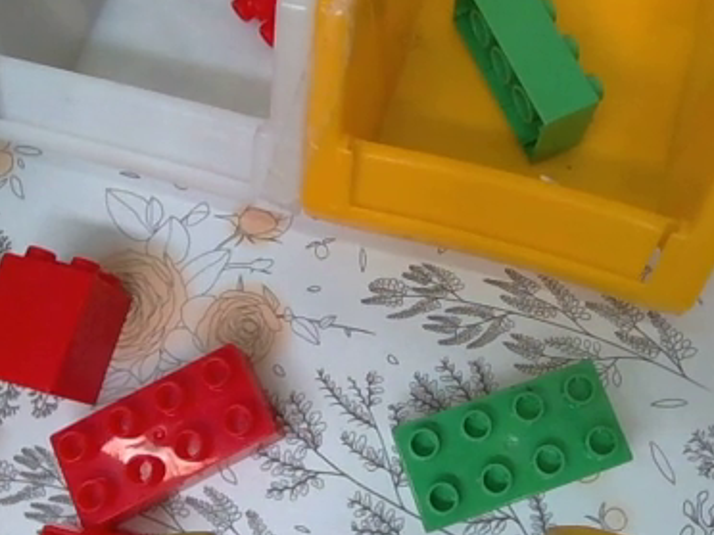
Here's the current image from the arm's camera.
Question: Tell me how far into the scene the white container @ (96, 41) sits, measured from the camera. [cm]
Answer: About 28.6 centimeters.

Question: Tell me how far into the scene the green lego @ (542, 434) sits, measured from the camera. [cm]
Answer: About 21.7 centimeters.

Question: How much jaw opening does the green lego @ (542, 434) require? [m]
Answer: About 0.030 meters, judging by the image.

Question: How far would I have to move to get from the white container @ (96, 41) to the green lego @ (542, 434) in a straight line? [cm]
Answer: 21.7 centimeters

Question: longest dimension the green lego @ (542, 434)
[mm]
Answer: Best guess, 63 millimeters.

